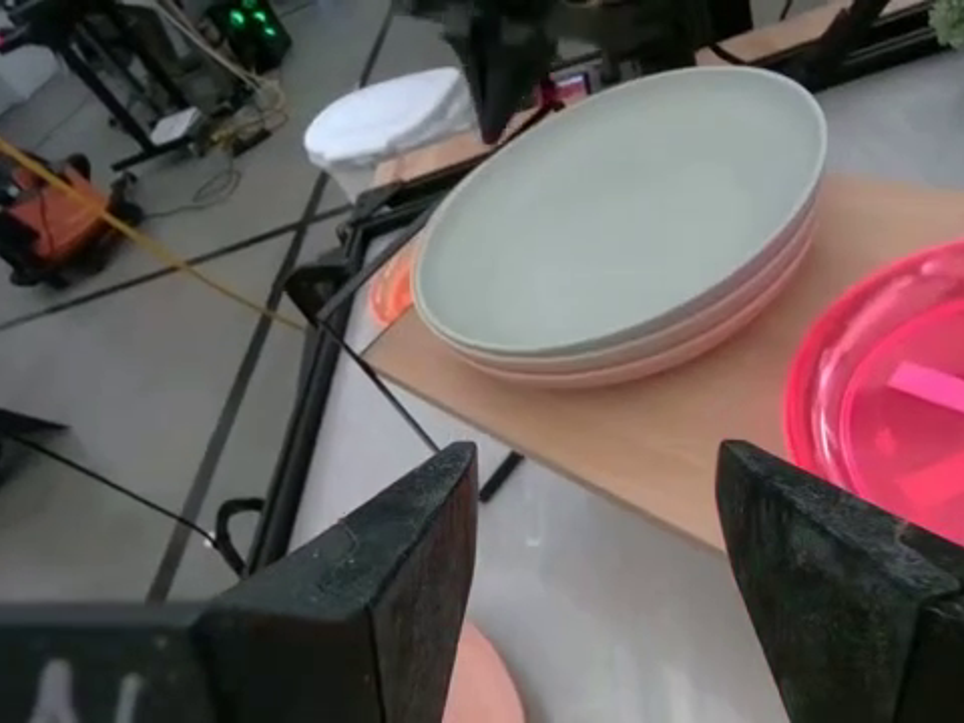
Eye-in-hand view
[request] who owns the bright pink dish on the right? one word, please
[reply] unknown
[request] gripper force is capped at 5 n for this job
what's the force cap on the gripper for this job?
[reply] the gripper force is capped at 5 n.
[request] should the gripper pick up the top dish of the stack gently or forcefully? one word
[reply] gently
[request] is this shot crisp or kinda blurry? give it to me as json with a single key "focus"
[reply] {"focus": "blurry"}
[request] Estimate the sideways and vertical offset of the pale grey plate @ (627, 201) from the gripper's line of sight. Use inches. Number only. Positive means right and up.
[reply] (+1.3, +0.8)
[request] distance camera the pale grey plate @ (627, 201)
Use inches. Number only.
[reply] 13.3
